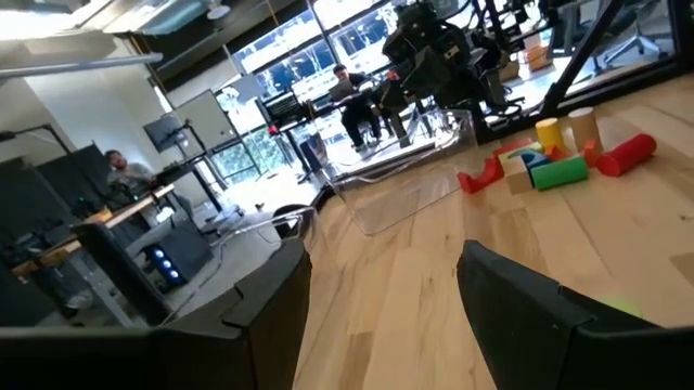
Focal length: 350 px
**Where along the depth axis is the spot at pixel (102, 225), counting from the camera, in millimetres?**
1683 mm

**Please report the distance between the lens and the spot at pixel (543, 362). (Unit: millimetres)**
66 mm

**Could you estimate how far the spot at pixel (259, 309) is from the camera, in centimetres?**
6.4 cm

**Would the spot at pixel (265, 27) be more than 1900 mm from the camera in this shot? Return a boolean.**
True

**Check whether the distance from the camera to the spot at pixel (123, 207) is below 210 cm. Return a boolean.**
False

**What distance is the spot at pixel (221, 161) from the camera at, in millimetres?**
4136 mm

